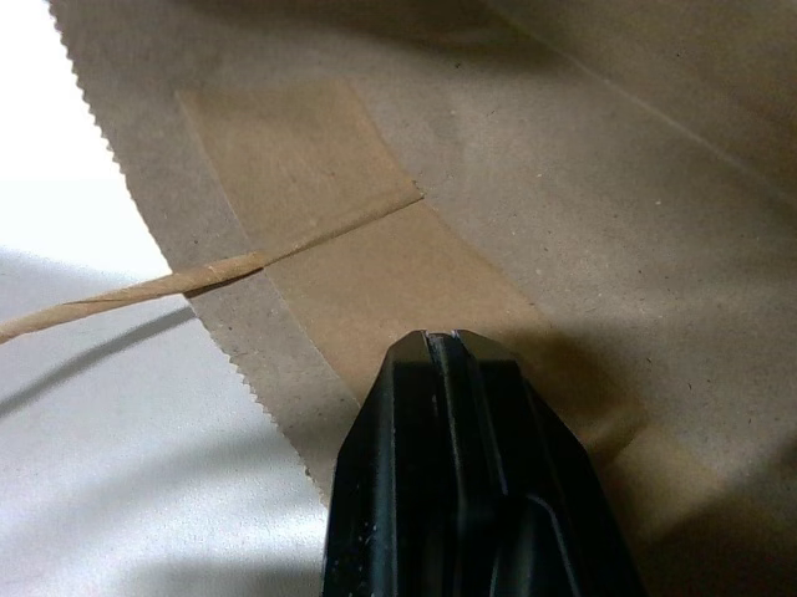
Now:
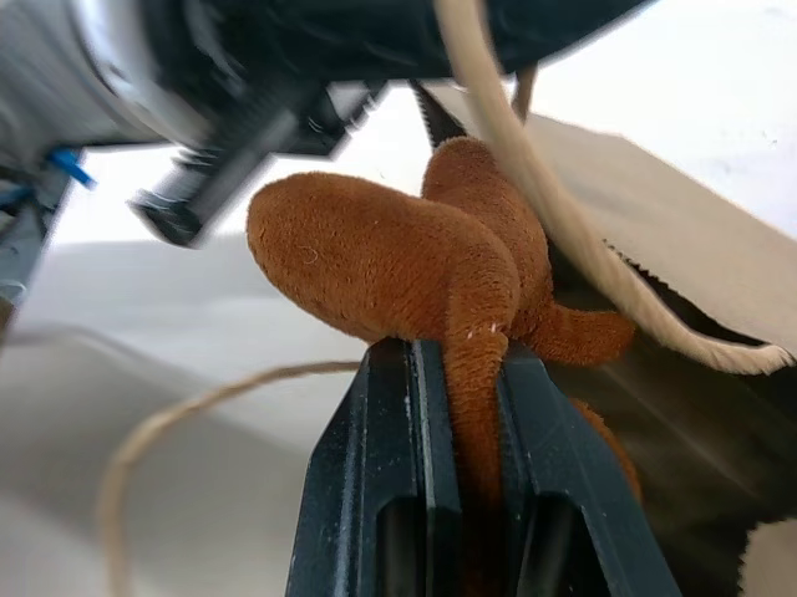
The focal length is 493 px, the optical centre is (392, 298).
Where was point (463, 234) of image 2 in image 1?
moved
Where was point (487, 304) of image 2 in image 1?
moved
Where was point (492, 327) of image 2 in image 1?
moved
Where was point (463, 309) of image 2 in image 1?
moved
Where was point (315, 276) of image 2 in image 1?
moved
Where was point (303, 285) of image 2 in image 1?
moved
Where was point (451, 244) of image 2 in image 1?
moved
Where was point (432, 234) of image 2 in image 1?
moved
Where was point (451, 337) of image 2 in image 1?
moved
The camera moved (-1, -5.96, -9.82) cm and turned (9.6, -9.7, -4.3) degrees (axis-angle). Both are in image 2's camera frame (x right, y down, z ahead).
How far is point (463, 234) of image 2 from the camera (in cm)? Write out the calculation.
Same point in image 1: it moved, so can't triangulate
Estimated depth ~ 8.6 cm
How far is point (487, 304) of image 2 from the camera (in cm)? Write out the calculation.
Same point in image 1: it moved, so can't triangulate
Estimated depth ~ 7.6 cm
